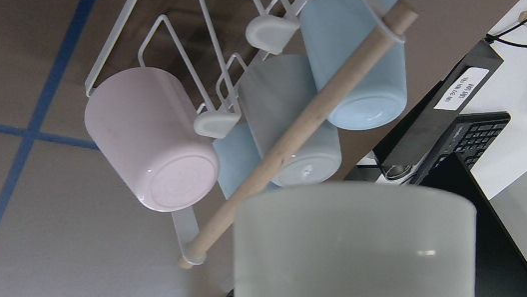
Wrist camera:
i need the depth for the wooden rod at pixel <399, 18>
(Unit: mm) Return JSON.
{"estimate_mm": 235}
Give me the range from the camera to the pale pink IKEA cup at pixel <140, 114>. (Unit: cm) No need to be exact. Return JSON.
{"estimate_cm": 29}
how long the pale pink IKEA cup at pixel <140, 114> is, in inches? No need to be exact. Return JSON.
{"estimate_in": 4}
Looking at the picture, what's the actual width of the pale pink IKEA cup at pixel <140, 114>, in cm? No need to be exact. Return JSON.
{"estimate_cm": 6}
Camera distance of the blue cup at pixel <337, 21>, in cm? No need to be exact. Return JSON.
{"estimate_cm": 30}
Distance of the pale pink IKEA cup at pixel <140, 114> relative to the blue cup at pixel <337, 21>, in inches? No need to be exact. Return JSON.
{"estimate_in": 6}
